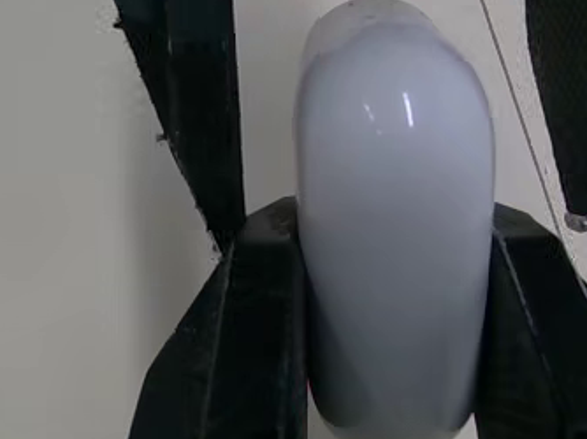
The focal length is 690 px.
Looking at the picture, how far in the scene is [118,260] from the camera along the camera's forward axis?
0.187 metres

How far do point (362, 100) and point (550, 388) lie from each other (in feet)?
0.104

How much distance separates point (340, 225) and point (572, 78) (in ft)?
0.146

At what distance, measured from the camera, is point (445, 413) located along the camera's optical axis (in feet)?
0.251

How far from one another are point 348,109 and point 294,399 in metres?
0.028

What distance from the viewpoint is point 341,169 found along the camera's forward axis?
0.222 feet

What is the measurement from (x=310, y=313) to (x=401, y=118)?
0.024m

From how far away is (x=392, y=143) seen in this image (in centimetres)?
6.6

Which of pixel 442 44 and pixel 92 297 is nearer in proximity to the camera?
pixel 442 44

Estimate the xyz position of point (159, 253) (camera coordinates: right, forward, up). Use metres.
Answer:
(-0.037, 0.193, -0.009)

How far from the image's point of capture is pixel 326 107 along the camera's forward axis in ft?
0.224

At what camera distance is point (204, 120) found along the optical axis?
82mm

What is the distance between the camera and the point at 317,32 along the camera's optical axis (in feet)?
0.261

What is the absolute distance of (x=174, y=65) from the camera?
0.263 feet

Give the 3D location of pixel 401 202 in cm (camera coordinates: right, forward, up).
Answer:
(1.1, 6.6, 0.2)

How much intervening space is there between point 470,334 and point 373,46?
0.032 meters

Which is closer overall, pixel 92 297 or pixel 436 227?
pixel 436 227

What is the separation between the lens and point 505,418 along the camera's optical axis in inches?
2.76

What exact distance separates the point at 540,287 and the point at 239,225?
0.120ft

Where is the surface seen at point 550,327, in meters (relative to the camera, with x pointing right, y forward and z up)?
(0.024, 0.064, -0.010)
